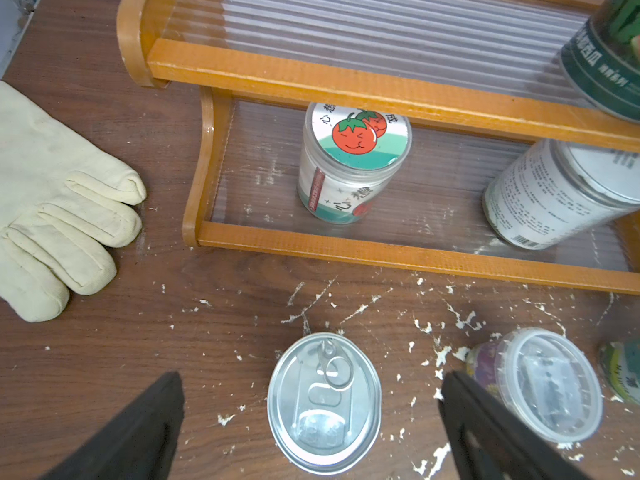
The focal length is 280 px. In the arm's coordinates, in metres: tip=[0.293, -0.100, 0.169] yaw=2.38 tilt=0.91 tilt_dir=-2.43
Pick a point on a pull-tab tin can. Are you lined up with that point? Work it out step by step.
Pull-tab tin can: pixel (324, 402)
Going straight down, the gripper lands at: (290, 376)
Offset right in the image ~ 0.023 m
Offset up in the image ~ -0.014 m
Image right, in the arm's axes = (cos(yaw), sin(yaw)) = (cos(2.38), sin(2.38)) = (-0.724, 0.690)
Image up, in the arm's axes = (-sin(yaw), cos(yaw)) = (-0.690, -0.724)
Move = offset right * image right + offset up * image up = 0.023 * (-0.724, 0.690) + (-0.014) * (-0.690, -0.724) = (-0.007, 0.026) m
Target = tip + move = (0.293, -0.100) + (-0.007, 0.026) = (0.286, -0.074) m
Length of the move = sqrt((-0.007)**2 + 0.026**2) = 0.027 m
Lined up (within 0.02 m)? 0.027 >= 0.02, so no
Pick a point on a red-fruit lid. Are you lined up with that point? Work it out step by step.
Red-fruit lid: pixel (353, 162)
Going straight down, the gripper lands at: (290, 376)
Offset right in the image ~ 0.040 m
Offset up in the image ~ 0.131 m
Image right, in the arm's axes = (cos(yaw), sin(yaw)) = (cos(2.38), sin(2.38)) = (-0.724, 0.690)
Image up, in the arm's axes = (-sin(yaw), cos(yaw)) = (-0.690, -0.724)
Move = offset right * image right + offset up * image up = 0.040 * (-0.724, 0.690) + 0.131 * (-0.690, -0.724) = (-0.119, -0.067) m
Target = tip + move = (0.293, -0.100) + (-0.119, -0.067) = (0.174, -0.167) m
Length of the move = sqrt((-0.119)**2 + (-0.067)**2) = 0.137 m
Lined up (within 0.02 m)? 0.137 >= 0.02, so no
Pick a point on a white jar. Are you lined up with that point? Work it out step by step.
White jar: pixel (571, 193)
Going straight down, the gripper lands at: (290, 376)
Offset right in the image ~ 0.214 m
Offset up in the image ~ 0.120 m
Image right, in the arm's axes = (cos(yaw), sin(yaw)) = (cos(2.38), sin(2.38)) = (-0.724, 0.690)
Image up, in the arm's axes = (-sin(yaw), cos(yaw)) = (-0.690, -0.724)
Move = offset right * image right + offset up * image up = 0.214 * (-0.724, 0.690) + 0.120 * (-0.690, -0.724) = (-0.238, 0.061) m
Target = tip + move = (0.293, -0.100) + (-0.238, 0.061) = (0.055, -0.039) m
Length of the move = sqrt((-0.238)**2 + 0.061**2) = 0.246 m
Lined up (within 0.02 m)? 0.246 >= 0.02, so no
